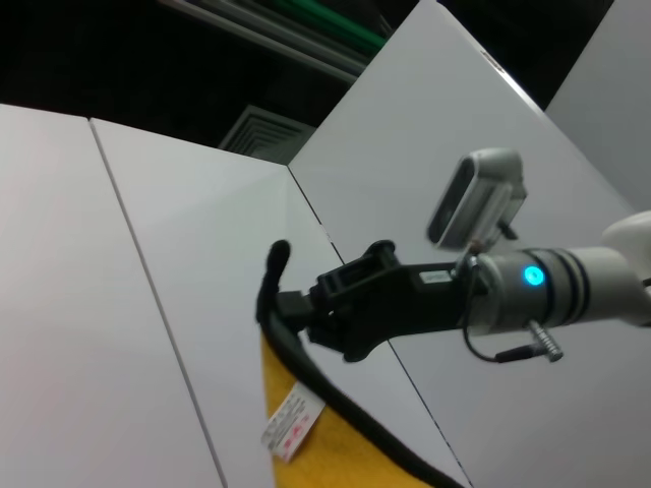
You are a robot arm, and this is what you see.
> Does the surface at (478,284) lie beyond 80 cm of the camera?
No.
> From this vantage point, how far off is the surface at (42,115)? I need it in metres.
0.835 m.
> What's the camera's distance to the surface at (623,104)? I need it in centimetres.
125.5 cm.
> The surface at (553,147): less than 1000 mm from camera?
Yes.
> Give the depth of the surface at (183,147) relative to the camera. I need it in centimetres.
97.7 cm.
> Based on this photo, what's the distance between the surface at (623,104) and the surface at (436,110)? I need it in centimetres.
53.2 cm.
